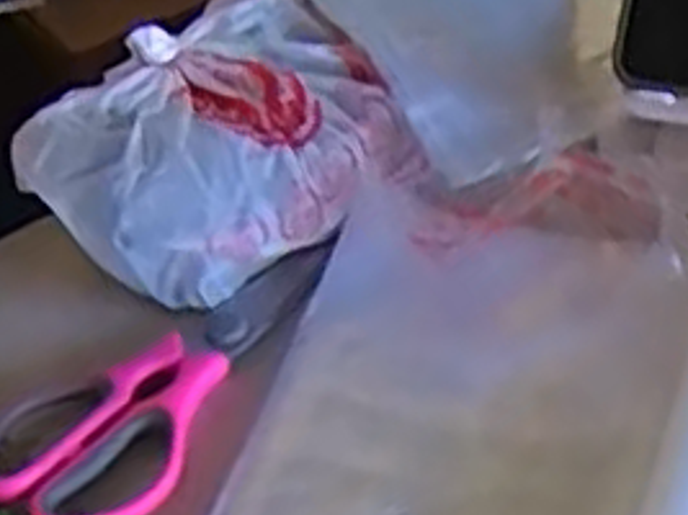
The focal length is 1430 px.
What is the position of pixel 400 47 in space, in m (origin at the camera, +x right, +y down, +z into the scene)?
(0.025, -0.091, 0.634)

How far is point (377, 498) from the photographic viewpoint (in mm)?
516

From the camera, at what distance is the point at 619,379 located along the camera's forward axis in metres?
0.56

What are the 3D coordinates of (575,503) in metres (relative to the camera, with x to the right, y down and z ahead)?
(0.084, 0.089, 0.516)

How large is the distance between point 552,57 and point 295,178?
0.15 meters

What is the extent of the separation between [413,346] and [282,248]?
0.08 m

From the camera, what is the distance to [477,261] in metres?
0.61

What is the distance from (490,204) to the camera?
1.993 feet

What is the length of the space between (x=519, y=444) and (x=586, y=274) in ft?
0.35

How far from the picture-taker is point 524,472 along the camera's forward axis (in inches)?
20.90

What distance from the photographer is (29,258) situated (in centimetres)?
62.9

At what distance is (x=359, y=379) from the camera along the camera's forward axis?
0.56 metres

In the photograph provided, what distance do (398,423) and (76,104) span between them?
0.19 m

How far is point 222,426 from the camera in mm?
551

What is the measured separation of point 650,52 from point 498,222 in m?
0.10

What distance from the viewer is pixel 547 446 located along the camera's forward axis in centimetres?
54.0

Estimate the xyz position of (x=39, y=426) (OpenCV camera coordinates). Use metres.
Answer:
(-0.120, 0.066, 0.554)
